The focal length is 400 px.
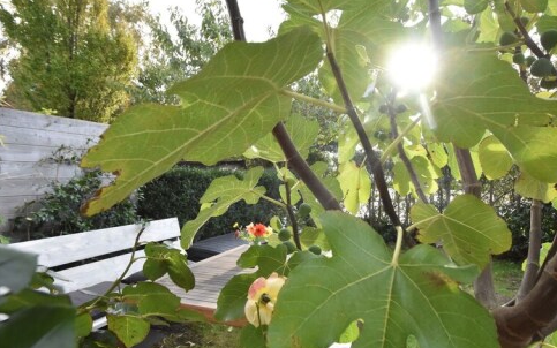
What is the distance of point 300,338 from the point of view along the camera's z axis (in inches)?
16.3

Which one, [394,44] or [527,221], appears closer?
[394,44]

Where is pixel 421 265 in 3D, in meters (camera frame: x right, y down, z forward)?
(0.15, 0.10, 0.41)

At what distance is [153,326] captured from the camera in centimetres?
390

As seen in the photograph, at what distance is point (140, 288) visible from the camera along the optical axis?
641 mm

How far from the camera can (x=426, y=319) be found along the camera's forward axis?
412mm

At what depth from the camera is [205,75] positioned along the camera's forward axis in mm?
384

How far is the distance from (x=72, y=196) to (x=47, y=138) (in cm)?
88

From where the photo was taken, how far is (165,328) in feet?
12.8

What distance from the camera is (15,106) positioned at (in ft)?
44.2

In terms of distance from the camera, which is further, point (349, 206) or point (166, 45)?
point (166, 45)

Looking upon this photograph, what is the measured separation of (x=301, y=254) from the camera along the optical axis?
55 cm

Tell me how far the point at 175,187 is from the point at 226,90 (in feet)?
23.8

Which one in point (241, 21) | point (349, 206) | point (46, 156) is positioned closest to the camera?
point (241, 21)

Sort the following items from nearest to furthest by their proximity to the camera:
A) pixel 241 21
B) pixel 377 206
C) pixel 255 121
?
pixel 255 121 → pixel 241 21 → pixel 377 206

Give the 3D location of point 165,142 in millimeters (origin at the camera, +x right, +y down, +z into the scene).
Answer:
(-116, -33, 421)

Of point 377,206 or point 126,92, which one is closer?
point 377,206

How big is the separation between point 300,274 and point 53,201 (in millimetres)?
5899

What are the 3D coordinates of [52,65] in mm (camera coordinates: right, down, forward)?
(-5581, -2692, 10192)

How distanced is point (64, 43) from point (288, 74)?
12120 millimetres

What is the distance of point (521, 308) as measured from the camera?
48 cm

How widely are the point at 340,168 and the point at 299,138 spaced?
259 millimetres

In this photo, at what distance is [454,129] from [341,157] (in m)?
0.62
